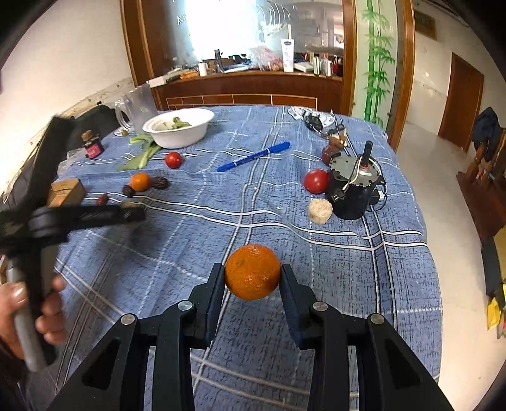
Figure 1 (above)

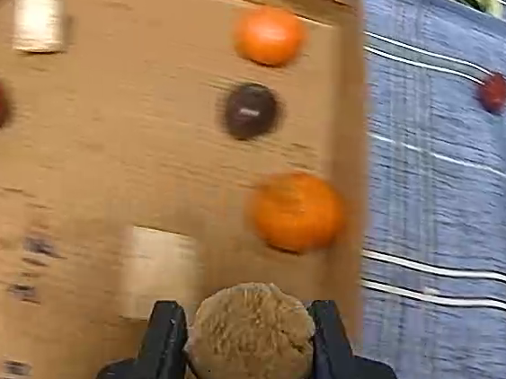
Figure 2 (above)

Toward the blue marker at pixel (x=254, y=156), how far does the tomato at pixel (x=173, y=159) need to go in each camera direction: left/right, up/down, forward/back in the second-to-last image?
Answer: 13.8 centimetres right; 0.1 centimetres up; 0.1 centimetres forward
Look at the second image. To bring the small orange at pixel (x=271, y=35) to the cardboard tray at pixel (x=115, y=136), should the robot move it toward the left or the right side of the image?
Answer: left
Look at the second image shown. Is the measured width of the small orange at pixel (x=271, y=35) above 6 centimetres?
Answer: no
